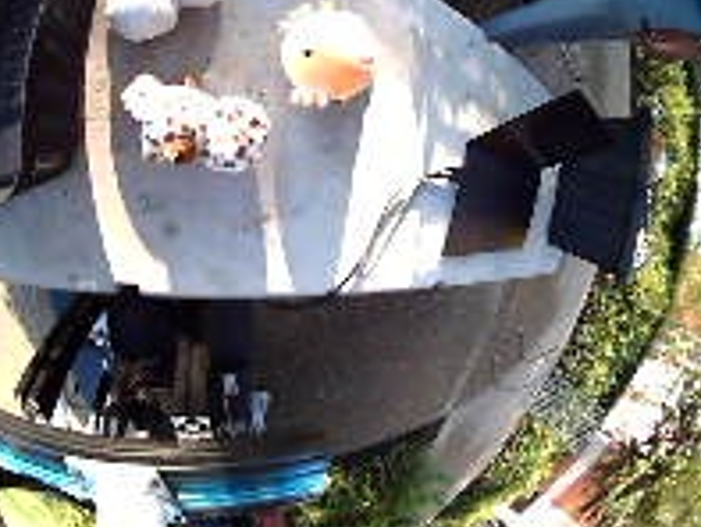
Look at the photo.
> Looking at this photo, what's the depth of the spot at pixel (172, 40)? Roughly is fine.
9 inches
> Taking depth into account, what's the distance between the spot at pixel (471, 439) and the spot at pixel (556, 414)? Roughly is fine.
71 inches
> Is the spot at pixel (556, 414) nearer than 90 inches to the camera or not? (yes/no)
no
